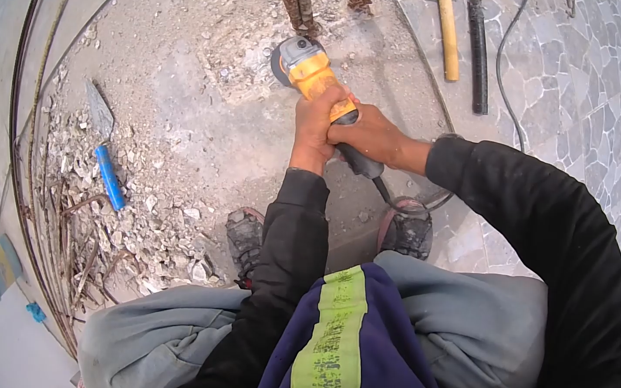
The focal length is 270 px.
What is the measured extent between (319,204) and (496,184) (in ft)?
0.762

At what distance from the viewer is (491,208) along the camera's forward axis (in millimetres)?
256

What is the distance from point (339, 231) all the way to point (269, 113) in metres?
0.281

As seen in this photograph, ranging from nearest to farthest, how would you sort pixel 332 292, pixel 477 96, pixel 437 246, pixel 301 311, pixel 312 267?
pixel 301 311 → pixel 332 292 → pixel 312 267 → pixel 477 96 → pixel 437 246

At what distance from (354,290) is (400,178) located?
1.001 feet

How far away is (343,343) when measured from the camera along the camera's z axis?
0.559 feet

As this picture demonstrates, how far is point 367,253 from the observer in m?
0.544

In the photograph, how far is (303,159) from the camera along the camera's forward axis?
37.7 centimetres

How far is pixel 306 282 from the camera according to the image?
13.21 inches

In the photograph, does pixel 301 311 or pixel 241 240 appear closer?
pixel 301 311

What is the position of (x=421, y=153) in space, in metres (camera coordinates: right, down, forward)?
(0.143, -0.052, 0.324)

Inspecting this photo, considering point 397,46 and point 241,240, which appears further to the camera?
point 241,240

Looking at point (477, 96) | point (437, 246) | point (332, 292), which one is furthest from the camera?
point (437, 246)

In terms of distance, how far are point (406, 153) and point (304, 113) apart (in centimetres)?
15.6

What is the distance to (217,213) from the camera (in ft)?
1.848

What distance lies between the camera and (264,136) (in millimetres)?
507

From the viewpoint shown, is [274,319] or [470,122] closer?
[274,319]

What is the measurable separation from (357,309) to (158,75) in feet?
1.850

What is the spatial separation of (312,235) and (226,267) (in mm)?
353

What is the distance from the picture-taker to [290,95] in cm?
47.8

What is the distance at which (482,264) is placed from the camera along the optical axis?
21.74 inches

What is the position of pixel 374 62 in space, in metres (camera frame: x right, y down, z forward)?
(0.115, -0.243, 0.447)

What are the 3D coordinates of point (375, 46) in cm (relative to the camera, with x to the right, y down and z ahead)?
(11.4, -27.6, 43.6)
